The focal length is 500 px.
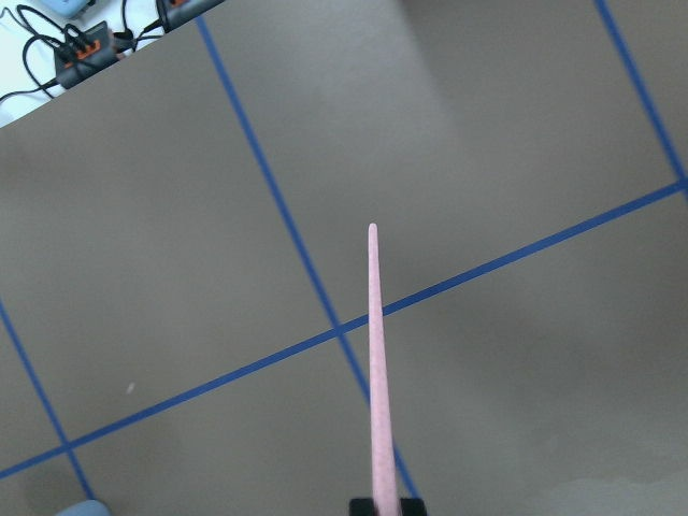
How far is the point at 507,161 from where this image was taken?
532 millimetres

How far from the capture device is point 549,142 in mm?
524

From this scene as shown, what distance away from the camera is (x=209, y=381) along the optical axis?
60.4 centimetres

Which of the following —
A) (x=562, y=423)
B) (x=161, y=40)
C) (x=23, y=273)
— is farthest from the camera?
(x=23, y=273)

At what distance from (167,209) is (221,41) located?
0.676 ft

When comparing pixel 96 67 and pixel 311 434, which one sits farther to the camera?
pixel 96 67

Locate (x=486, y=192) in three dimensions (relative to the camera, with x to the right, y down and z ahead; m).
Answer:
(0.153, -0.069, 0.538)

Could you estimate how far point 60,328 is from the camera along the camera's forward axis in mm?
632

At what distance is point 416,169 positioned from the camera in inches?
21.57

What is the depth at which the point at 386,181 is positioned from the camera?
55.4 centimetres

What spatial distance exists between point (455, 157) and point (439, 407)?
0.280 m

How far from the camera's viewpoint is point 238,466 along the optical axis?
1.986 feet

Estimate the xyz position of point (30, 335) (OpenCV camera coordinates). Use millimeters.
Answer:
(-406, 103, 639)

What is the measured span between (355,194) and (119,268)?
30.6 centimetres

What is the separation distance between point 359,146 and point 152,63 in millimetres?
269

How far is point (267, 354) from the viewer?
59.0cm

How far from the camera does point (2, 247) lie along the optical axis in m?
0.637

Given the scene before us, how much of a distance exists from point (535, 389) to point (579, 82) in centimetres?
33.0

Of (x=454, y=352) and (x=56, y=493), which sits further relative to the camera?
(x=56, y=493)

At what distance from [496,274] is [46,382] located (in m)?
0.576

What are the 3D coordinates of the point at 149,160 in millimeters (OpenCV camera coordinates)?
(-235, -115, 598)

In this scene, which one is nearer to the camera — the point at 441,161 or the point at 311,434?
the point at 441,161

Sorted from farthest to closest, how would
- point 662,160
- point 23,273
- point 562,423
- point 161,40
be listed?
point 23,273 > point 161,40 > point 562,423 > point 662,160
